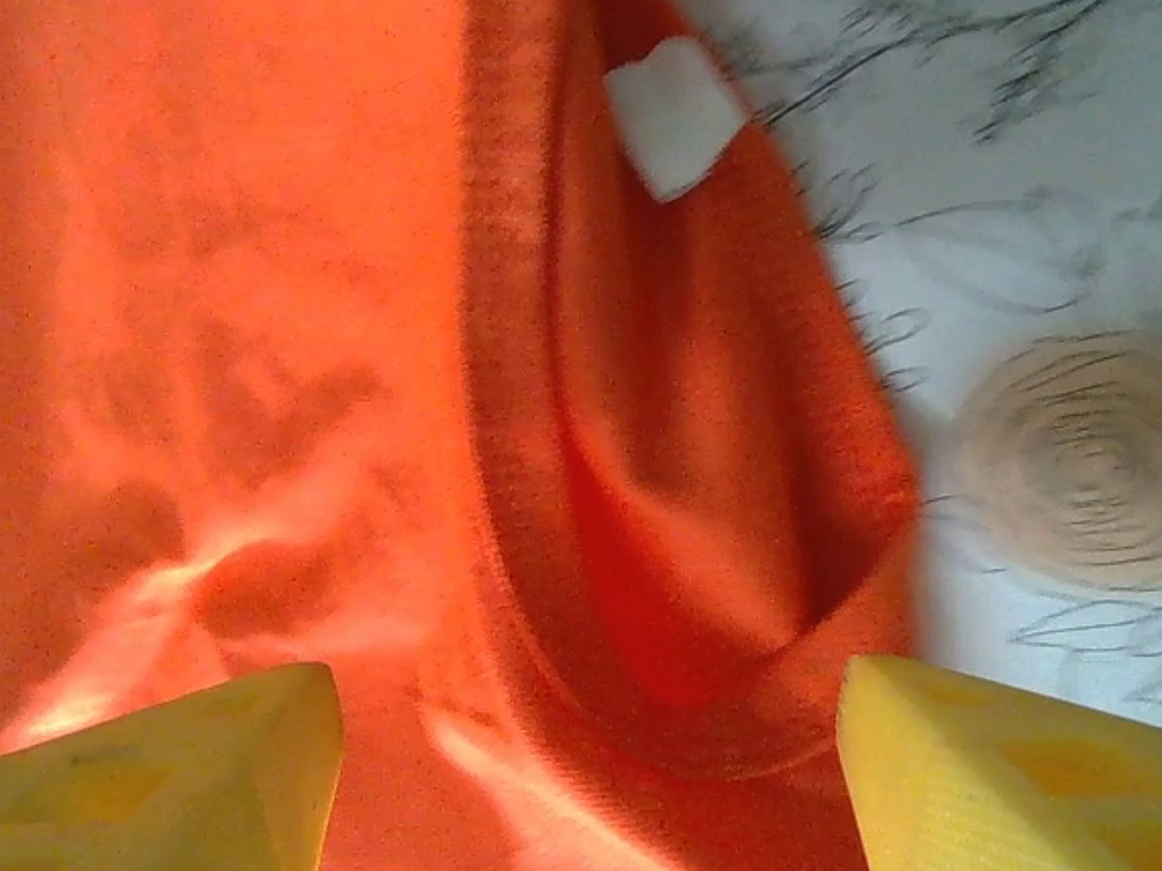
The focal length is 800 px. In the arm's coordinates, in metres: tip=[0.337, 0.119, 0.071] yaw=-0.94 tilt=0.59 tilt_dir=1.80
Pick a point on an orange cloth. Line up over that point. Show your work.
Orange cloth: pixel (333, 355)
Going straight down, the gripper lands at: (732, 557)
Gap right in the picture ≈ -0.102 m
Gap up in the picture ≈ 0.025 m
Picture right, in the arm's axes = (cos(yaw), sin(yaw)) = (cos(-0.94), sin(-0.94)) = (0.590, -0.808)
Picture up, in the arm's axes = (-sin(yaw), cos(yaw)) = (0.808, 0.590)
Move = gap right × picture right + gap up × picture up = -0.102 × (0.590, -0.808) + 0.025 × (0.808, 0.590) = (-0.040, 0.097) m
Goal = tip + move = (0.337, 0.119) + (-0.040, 0.097) = (0.297, 0.216) m
Length of the move = √((-0.040)² + 0.097²) = 0.105 m
Already lined up (within 0.02 m)? 0.105 ≥ 0.02, so no
